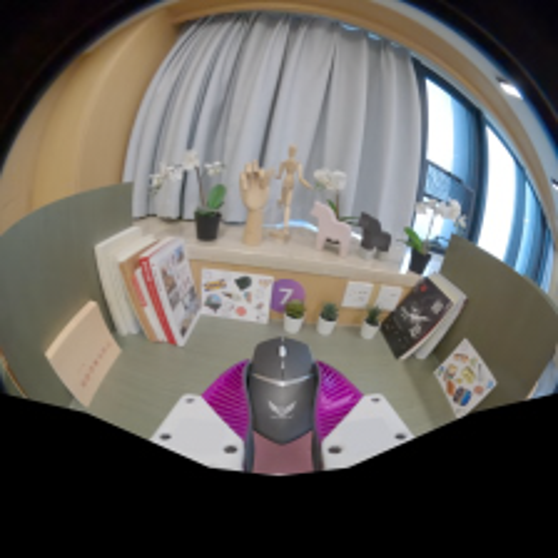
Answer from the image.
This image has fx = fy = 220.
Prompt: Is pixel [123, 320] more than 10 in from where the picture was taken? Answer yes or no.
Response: Yes

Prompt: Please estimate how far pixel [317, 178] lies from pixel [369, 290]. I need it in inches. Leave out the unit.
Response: 16.0

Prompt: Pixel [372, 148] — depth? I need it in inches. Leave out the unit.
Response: 31.8

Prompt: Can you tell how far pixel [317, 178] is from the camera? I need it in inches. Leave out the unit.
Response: 26.3

